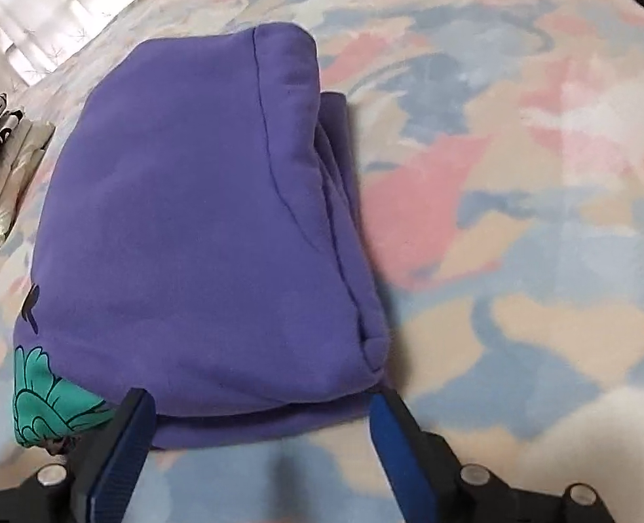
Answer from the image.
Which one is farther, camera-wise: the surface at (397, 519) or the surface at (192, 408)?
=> the surface at (192, 408)
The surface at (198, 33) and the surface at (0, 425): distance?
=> approx. 0.618 meters
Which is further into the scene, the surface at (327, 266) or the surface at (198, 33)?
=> the surface at (198, 33)
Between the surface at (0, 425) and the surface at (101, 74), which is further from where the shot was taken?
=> the surface at (101, 74)
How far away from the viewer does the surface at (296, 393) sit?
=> approx. 0.148 meters
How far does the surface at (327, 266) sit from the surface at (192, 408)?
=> approx. 0.084 meters
